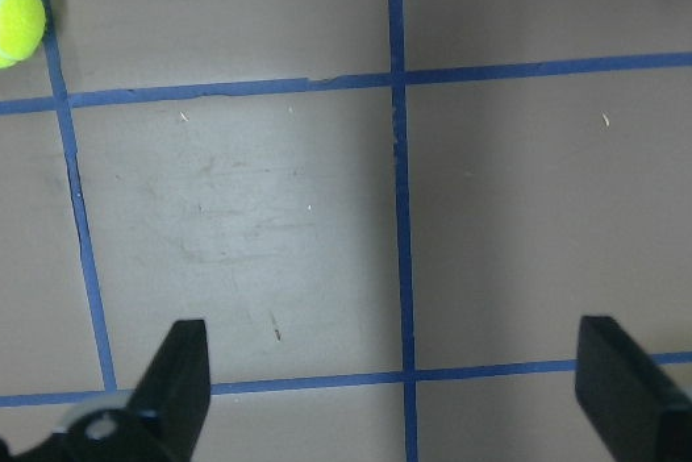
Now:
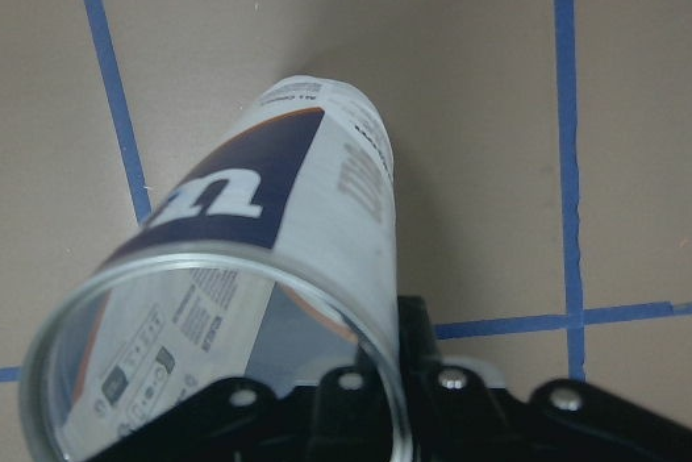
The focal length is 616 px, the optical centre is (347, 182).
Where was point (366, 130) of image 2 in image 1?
out of view
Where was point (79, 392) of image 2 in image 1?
out of view
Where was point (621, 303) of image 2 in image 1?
out of view
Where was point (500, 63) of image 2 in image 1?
out of view
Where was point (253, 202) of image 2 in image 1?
out of view
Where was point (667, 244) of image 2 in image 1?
out of view
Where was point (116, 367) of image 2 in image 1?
out of view
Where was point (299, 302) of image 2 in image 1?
out of view
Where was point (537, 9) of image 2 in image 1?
out of view
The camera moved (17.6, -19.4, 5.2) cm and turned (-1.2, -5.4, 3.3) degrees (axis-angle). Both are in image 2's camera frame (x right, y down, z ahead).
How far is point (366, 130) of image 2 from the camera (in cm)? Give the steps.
Match in image 1: out of view, so can't triangulate
Estimated depth ≈ 23.5 cm
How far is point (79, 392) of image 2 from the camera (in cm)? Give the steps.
Match in image 1: out of view, so can't triangulate
Estimated depth ≈ 15.7 cm
